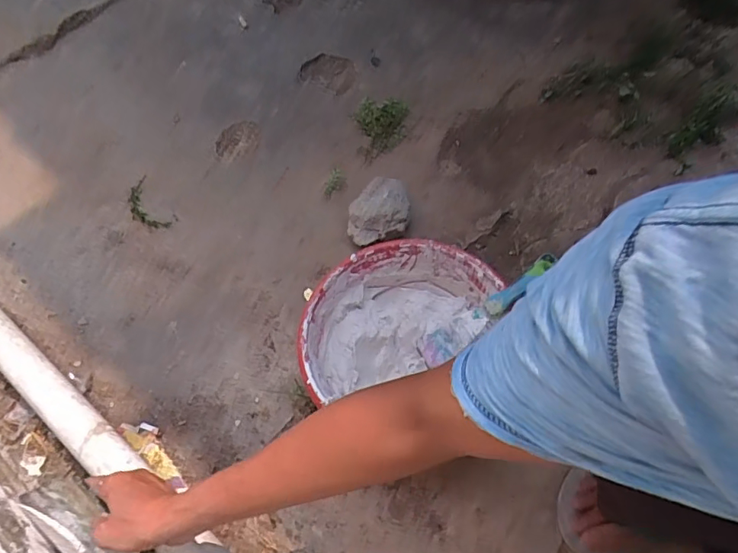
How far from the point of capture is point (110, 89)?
3.068ft

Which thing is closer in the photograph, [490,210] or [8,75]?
[490,210]

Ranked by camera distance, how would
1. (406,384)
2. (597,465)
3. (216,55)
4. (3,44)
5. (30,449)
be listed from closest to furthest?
(597,465), (406,384), (30,449), (216,55), (3,44)

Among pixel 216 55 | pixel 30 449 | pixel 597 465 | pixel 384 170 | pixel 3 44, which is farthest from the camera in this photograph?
pixel 3 44

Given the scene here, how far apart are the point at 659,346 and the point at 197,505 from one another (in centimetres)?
37.2

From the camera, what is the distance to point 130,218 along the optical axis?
2.646 feet

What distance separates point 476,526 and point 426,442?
28.2cm

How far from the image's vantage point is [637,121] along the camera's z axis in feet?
2.745

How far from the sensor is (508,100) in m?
0.897

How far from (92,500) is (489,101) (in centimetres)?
84.3

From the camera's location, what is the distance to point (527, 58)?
0.951m

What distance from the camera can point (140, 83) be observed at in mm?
959

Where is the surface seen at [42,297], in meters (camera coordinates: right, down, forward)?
(-0.494, 0.032, 0.749)

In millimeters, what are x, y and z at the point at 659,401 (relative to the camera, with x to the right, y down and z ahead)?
(112, 48, 191)

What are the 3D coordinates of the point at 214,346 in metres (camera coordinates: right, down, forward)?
(-0.215, 0.097, 0.690)

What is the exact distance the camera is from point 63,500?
0.481 meters

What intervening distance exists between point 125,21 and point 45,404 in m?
0.830

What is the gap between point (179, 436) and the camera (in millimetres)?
631

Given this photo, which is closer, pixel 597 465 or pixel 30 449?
pixel 597 465

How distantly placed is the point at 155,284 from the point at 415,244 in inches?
15.71

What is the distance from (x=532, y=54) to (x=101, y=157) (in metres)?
0.833

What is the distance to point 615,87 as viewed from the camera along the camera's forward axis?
885 millimetres

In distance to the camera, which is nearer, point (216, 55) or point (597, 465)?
point (597, 465)
